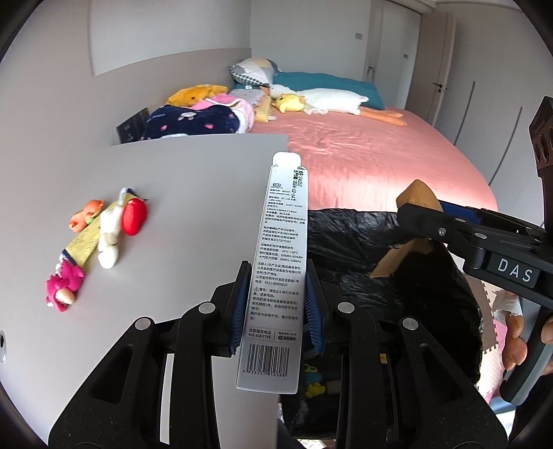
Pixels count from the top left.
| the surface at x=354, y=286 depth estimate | 19.3 in |
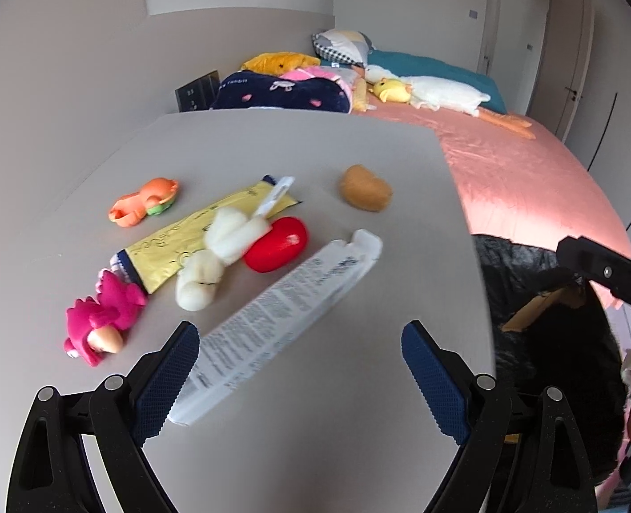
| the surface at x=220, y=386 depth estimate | 4.5 in |
